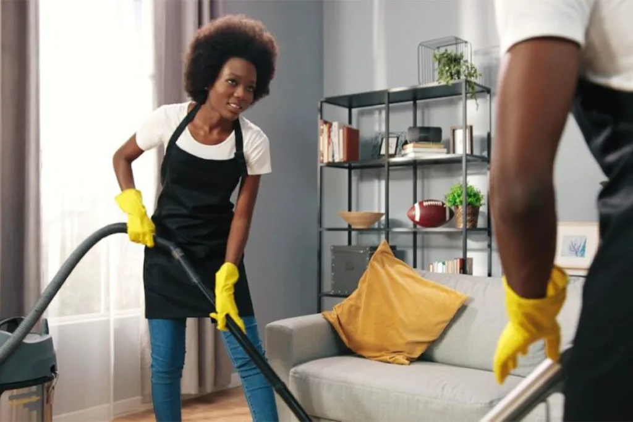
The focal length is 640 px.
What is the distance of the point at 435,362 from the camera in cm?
274

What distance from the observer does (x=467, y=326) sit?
8.86ft

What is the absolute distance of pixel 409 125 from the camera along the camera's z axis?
4.25 m

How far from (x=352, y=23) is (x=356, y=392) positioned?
2988mm

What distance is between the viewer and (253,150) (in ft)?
7.63

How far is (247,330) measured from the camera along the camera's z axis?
7.49 ft

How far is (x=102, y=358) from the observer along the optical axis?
3270 mm

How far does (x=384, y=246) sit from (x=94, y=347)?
155 centimetres

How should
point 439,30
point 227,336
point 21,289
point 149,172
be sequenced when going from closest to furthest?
point 227,336 → point 21,289 → point 149,172 → point 439,30

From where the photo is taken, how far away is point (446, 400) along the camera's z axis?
2.24 meters

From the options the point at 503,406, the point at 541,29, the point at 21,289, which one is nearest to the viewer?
the point at 541,29

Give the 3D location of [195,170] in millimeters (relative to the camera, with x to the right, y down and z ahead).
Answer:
(-422, -140, 2246)

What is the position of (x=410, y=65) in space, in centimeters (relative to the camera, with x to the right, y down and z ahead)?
(63, -97, 430)

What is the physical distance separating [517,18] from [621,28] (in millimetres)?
112

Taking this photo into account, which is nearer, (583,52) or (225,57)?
(583,52)

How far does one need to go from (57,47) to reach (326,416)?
83.7 inches

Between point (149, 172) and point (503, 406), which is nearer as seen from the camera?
point (503, 406)

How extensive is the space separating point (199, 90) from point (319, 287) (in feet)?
7.10

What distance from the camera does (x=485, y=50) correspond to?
3938 mm

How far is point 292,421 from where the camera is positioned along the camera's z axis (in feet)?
8.56

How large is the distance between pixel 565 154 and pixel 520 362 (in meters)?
1.55

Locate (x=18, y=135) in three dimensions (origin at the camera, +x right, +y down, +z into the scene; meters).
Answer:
(-1.33, -0.34, 2.89)

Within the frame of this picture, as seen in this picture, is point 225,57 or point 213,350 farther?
point 213,350
